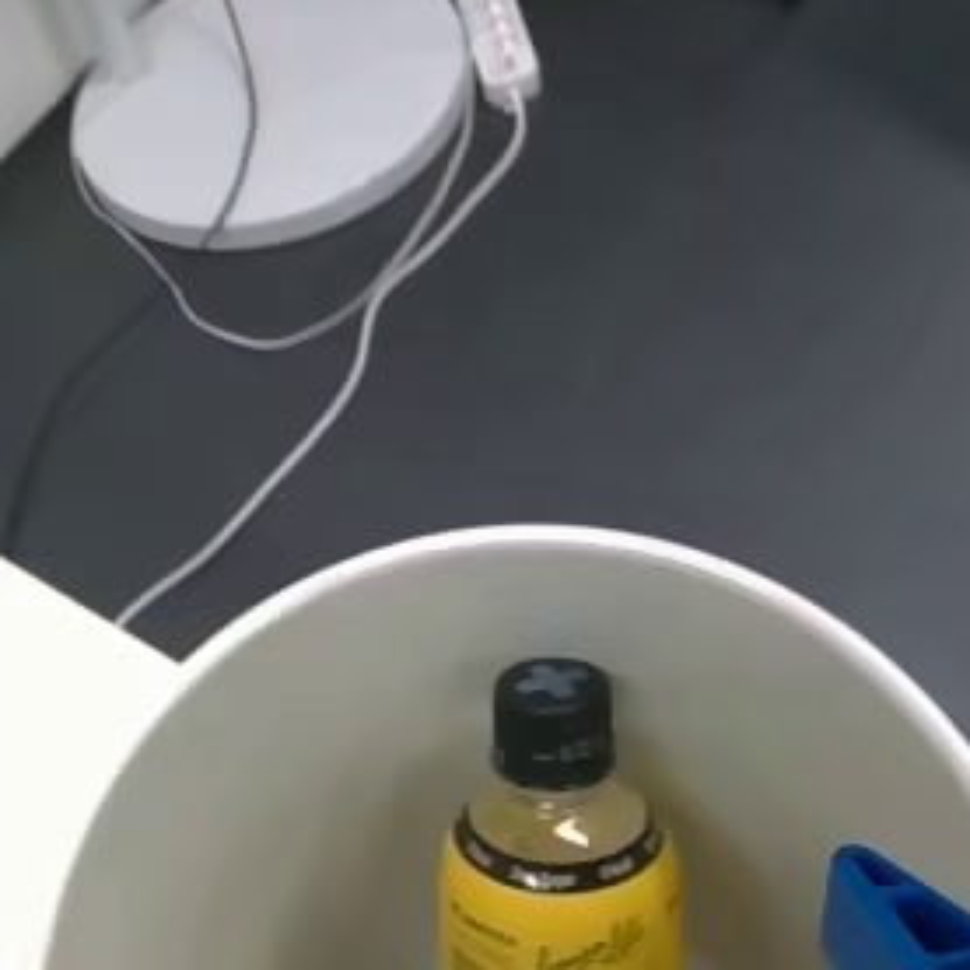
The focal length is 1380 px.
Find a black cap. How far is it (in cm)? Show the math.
Position in the image: (544, 723)
Opposite edges: (555, 656), (555, 789)
Size in the image = 789 − 656 = 133 px
Real size ≈ 3.4 cm
Distance from the camera = focal length × real size ÷ size in the image = 1380 × 3.4 ÷ 133 = 35.3 cm
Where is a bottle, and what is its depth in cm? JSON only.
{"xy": [562, 919], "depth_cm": 33.6}
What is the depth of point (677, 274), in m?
1.568
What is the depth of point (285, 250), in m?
1.731
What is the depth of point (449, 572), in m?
0.334
